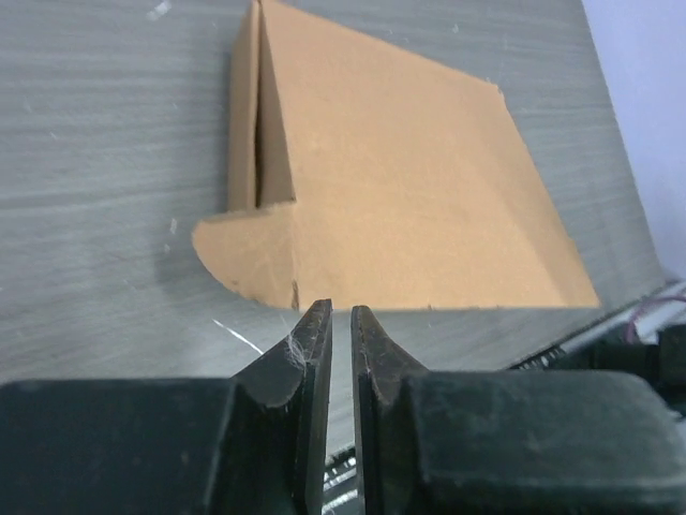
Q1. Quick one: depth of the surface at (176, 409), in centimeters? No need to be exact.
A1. 3 centimeters

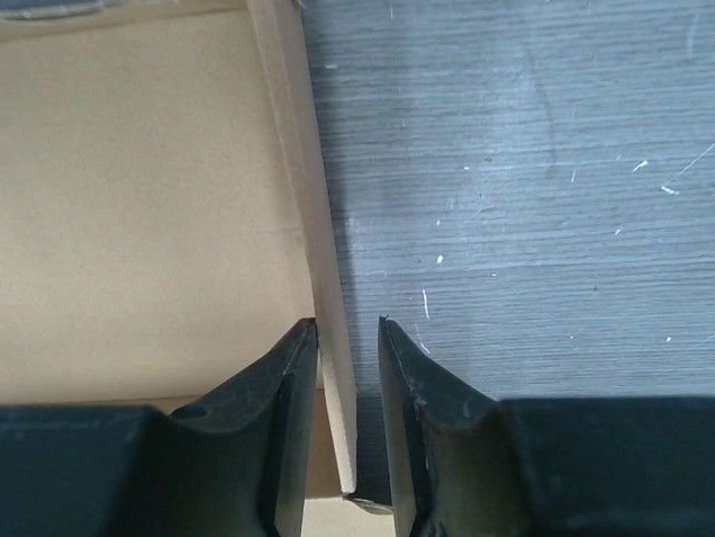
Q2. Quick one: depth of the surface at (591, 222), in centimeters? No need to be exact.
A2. 19 centimeters

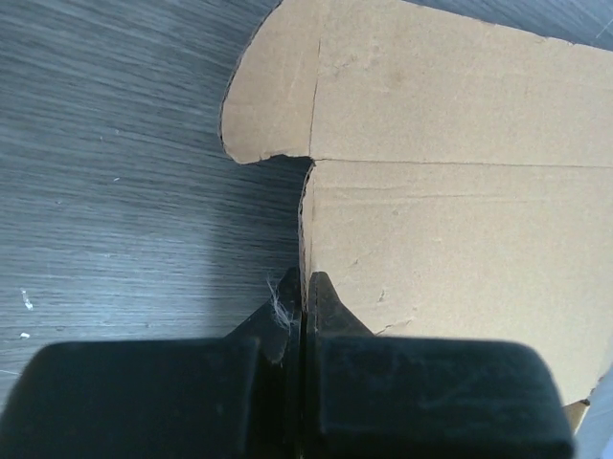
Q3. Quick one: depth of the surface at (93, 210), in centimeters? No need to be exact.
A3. 15 centimeters

